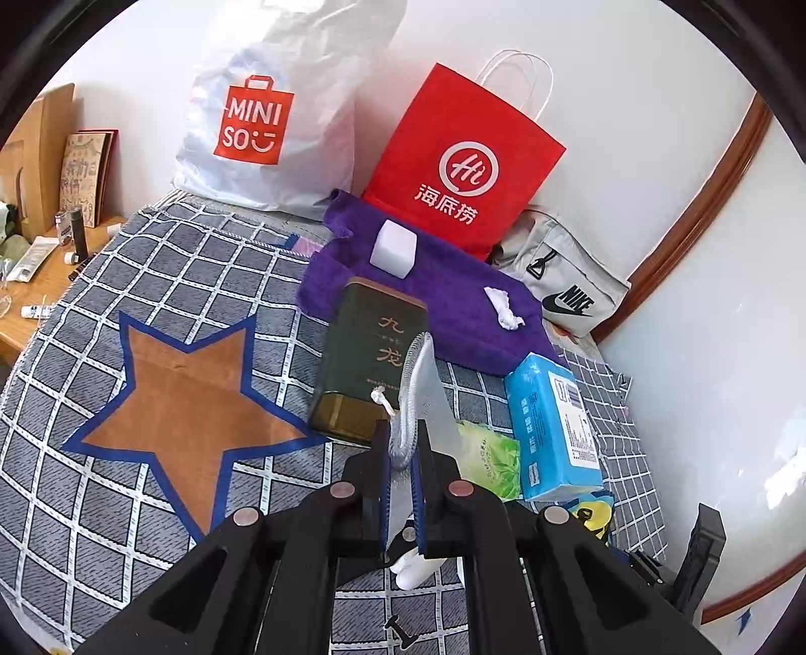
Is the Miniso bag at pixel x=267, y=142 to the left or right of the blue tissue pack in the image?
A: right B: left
B
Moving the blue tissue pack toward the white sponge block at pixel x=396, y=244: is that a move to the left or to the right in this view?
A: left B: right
A
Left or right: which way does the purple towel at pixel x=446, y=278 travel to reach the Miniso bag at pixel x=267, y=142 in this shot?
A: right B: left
B
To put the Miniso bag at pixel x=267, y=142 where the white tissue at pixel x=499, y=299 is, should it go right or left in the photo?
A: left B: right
B
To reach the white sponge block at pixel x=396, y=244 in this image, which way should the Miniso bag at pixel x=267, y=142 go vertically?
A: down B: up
A
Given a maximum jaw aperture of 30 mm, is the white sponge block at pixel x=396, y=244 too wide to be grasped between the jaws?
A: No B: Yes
B
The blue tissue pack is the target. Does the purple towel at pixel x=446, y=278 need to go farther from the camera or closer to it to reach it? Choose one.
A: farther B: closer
B
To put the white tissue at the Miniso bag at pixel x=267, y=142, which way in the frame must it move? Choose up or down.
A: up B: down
A
